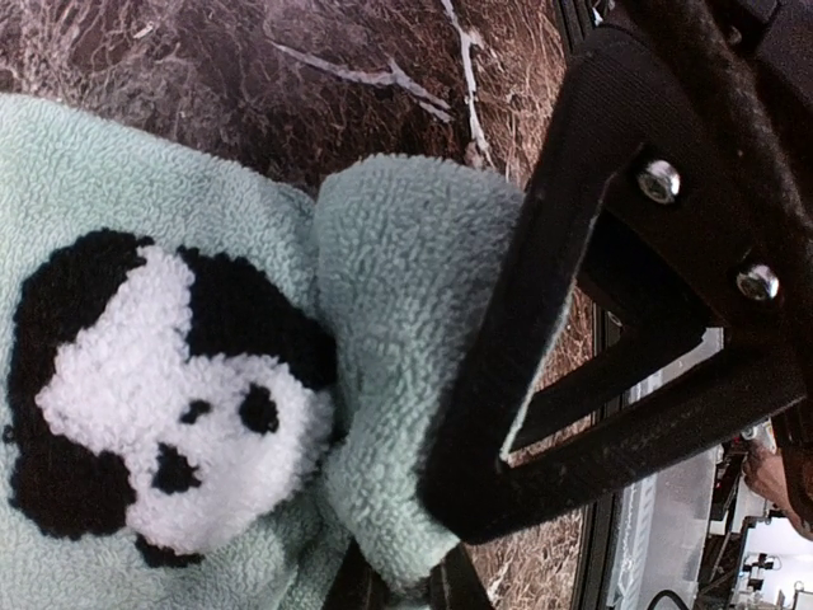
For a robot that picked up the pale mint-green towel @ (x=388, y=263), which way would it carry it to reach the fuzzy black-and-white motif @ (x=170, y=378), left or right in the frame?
left
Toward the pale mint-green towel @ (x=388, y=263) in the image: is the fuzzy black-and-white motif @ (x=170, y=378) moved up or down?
up
